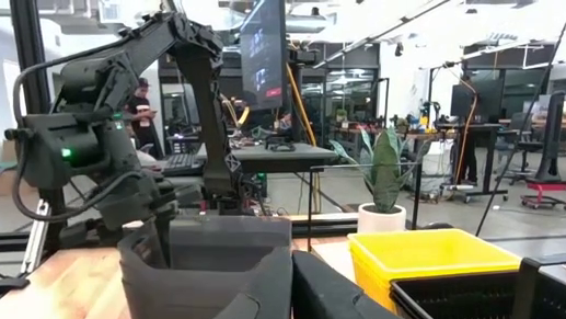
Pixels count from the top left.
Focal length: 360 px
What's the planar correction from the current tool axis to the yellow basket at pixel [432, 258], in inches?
8.5 inches to the right and 7.1 inches down
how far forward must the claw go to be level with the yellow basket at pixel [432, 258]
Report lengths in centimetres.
~31.4 centimetres
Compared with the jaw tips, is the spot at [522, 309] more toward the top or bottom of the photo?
bottom
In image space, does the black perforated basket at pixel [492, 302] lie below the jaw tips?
yes
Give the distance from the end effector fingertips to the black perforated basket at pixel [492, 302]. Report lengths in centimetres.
~34.8 centimetres
